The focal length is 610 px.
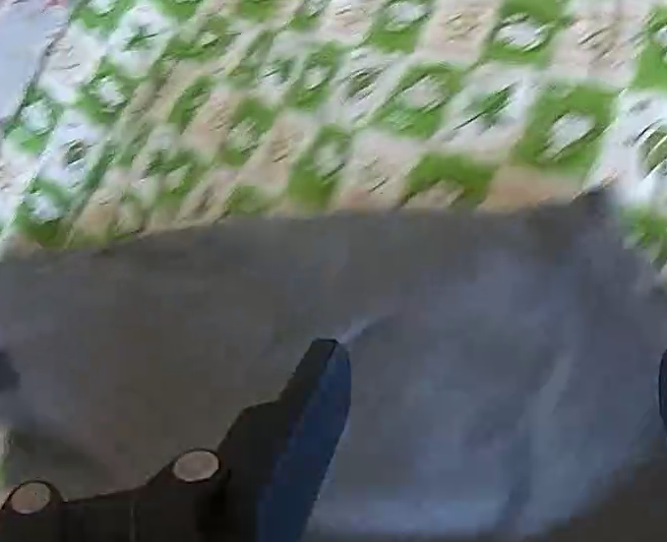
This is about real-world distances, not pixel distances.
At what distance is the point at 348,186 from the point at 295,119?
6.2 cm

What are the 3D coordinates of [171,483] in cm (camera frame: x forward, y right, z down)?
(8.0, -2.4, 3.0)

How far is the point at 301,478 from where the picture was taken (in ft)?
0.30

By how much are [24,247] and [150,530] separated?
0.38m

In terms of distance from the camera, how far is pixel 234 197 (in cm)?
30.6

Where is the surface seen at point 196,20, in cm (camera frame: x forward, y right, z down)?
(40.4, -10.7, -17.3)

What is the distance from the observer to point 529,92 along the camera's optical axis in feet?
0.71

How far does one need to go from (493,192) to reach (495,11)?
3.60 inches

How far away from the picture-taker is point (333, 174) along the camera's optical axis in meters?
0.27

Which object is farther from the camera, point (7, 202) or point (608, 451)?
point (7, 202)

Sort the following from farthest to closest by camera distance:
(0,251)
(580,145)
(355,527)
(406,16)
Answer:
1. (0,251)
2. (406,16)
3. (580,145)
4. (355,527)

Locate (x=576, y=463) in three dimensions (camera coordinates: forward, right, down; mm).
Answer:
(138, 58, 50)

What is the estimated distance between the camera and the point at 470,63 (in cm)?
24.0

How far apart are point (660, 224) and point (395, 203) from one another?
0.339ft

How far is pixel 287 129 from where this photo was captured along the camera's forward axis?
29.9 cm

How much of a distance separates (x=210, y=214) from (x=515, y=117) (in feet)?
0.55

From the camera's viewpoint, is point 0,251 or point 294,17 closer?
point 294,17

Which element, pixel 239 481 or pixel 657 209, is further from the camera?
pixel 657 209

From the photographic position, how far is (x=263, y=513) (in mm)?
76

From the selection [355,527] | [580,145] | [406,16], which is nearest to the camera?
[355,527]

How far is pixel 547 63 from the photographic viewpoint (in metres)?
0.22

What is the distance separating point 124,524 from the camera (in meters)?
0.08
